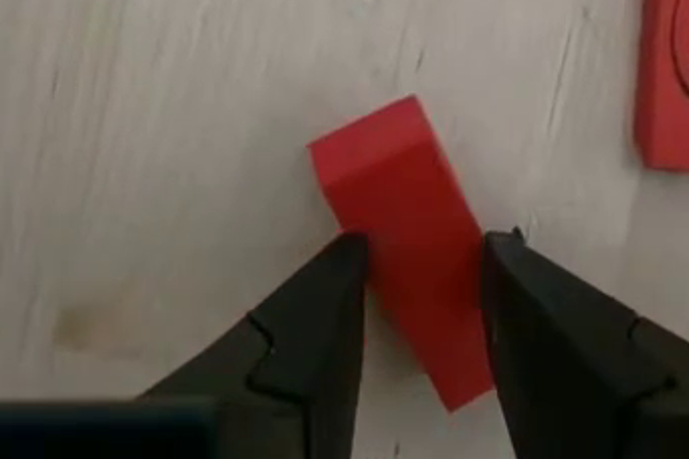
Depth to the small red eraser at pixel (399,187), please. Use centimetres. No need to be exact.
10 centimetres

